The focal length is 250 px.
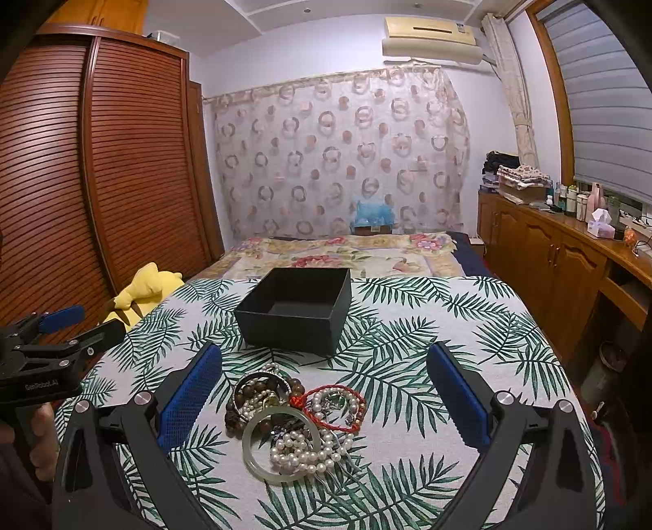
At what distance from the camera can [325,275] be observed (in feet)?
1.256

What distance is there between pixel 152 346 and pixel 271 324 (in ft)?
0.750

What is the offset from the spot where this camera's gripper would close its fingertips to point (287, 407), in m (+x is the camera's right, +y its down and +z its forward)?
(-0.033, 0.079, 0.068)

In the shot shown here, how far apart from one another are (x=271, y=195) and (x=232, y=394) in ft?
7.147

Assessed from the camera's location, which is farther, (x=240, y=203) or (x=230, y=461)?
(x=240, y=203)

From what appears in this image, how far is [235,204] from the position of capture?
2290 millimetres

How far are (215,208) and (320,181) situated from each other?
109.9 centimetres

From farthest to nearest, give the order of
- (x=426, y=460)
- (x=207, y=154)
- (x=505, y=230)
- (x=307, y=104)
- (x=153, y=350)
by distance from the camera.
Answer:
(x=207, y=154)
(x=307, y=104)
(x=505, y=230)
(x=153, y=350)
(x=426, y=460)

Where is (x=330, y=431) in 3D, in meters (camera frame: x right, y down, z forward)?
(0.005, 0.134, 0.185)

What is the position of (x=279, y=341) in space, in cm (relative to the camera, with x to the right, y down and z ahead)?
(-5.6, 8.3, 30.2)

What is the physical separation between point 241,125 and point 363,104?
1112 millimetres

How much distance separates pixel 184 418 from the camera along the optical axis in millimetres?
69

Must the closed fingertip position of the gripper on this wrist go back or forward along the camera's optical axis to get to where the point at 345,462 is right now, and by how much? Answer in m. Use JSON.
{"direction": "forward", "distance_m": 0.037}

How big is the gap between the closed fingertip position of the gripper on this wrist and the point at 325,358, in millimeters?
171

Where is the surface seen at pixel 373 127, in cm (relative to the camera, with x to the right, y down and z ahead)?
(40.8, -122.9, 181.5)

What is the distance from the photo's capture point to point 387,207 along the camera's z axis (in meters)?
2.057

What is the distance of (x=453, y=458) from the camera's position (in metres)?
0.148

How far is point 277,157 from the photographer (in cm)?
203.6

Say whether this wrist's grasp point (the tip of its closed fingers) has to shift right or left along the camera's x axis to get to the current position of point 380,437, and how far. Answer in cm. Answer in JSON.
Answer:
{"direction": "right", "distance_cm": 4.9}

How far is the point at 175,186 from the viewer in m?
1.125

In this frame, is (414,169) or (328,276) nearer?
(328,276)

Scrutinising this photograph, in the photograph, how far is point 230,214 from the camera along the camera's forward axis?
2.346 meters

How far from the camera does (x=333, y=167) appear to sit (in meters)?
2.017

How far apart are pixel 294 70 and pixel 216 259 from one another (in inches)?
70.05

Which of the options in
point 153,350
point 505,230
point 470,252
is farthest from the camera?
point 505,230

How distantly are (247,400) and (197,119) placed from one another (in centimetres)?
249.6
